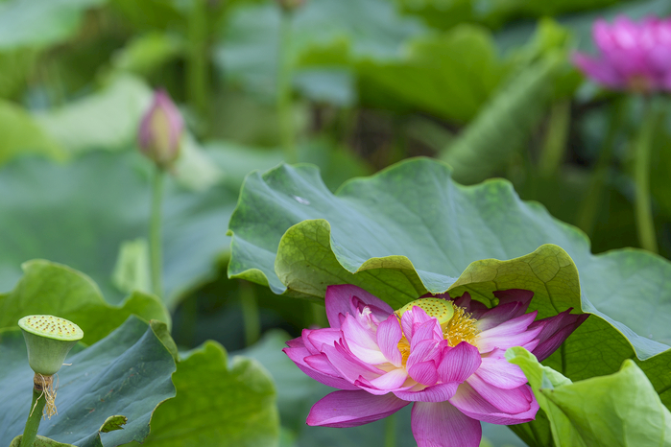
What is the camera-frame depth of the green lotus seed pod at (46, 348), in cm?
446.5
